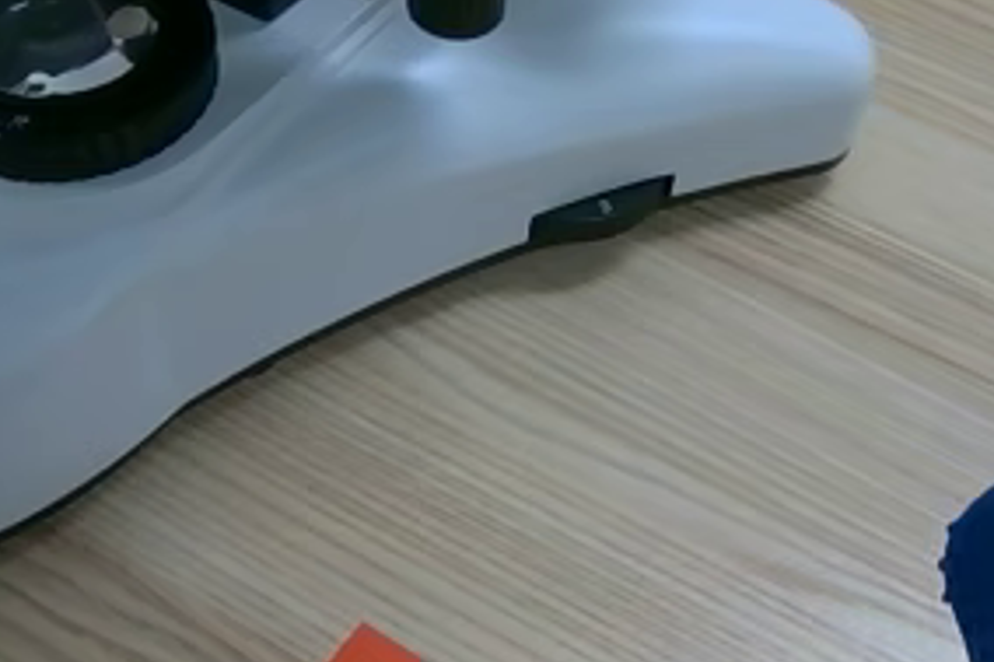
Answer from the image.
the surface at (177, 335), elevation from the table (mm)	40
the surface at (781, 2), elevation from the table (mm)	46
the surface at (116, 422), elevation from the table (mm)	27
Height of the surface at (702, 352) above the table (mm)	0
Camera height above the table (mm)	283
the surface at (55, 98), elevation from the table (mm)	86
